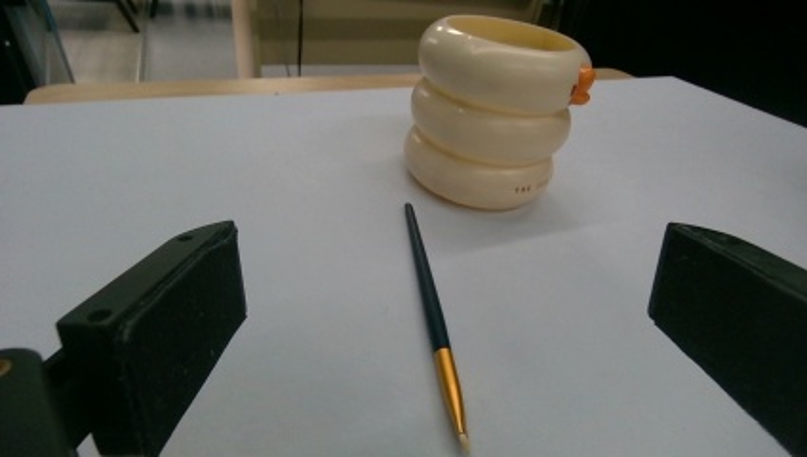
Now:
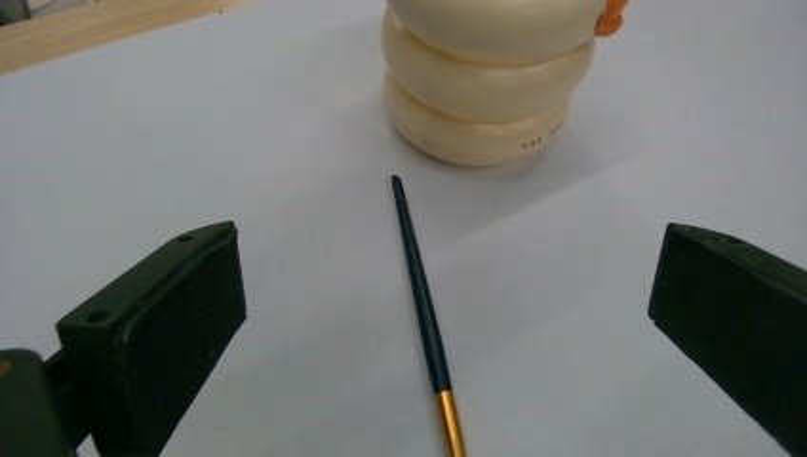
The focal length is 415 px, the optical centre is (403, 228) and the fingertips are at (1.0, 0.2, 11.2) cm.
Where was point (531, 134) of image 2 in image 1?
[523, 181]
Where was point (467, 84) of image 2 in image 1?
[476, 127]
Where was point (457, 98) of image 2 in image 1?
[468, 138]
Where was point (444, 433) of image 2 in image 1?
[442, 386]
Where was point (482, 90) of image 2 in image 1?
[487, 133]
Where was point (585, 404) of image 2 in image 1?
[577, 384]
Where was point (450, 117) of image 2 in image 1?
[459, 158]
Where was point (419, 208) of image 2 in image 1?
[426, 229]
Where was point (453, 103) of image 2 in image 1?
[464, 143]
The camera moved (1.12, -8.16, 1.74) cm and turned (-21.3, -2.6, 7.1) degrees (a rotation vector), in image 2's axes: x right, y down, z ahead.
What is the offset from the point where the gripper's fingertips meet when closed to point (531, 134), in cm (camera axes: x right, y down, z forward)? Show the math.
In image 1: (523, 181)
Lens distortion: small
With the camera's turn undone = (523, 181) rotated by (21.3, 2.6, -7.1) degrees = (543, -11)
Disparity in y = -11 - 134 = -145 px
Pixels from centre = -11 - 228 = -239 px
Depth = (focal length · move down - pixels from centre · move ahead) / disparity = (415 · (-8.16) - (-239) · 1.74) / (-145) = (-3386.4 - (-415.86)) / (-145) = -2970.54 / (-145) = 20.5 cm
Right of the camera = (x - centre x) · depth / focal length = (531 - 403) · 20.5 / 415 = 6.3 cm
Down from the camera = (y - centre y) · depth / focal length = (134 - 228) · 20.5 / 415 = -4.6 cm
From the fingertips = (right, down, depth) - fingertips = (6.3, -4.6, 20.5) - (1.0, 0.2, 11.2) = (5.3, -4.8, 9.3) cm
Is that point where the fingertips would close? no
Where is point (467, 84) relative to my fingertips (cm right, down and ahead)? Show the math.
In image 1: (476, 127)
Lens distortion: small
With the camera's turn undone = (476, 127) rotated by (21.3, 2.6, -7.1) degrees = (485, -76)
Disparity in y = -76 - 84 = -160 px
Pixels from centre = -76 - 228 = -304 px
Depth = (focal length · move down - pixels from centre · move ahead) / disparity = (415 · (-8.16) - (-304) · 1.74) / (-160) = (-3386.4 - (-528.96)) / (-160) = -2857.44 / (-160) = 17.9 cm
Right of the camera = (x - centre x) · depth / focal length = (467 - 403) · 17.9 / 415 = 2.8 cm
Down from the camera = (y - centre y) · depth / focal length = (84 - 228) · 17.9 / 415 = -6.2 cm
From the fingertips = (right, down, depth) - fingertips = (2.8, -6.2, 17.9) - (1.0, 0.2, 11.2) = (1.8, -6.4, 6.7) cm
Is that point where the fingertips would close? no
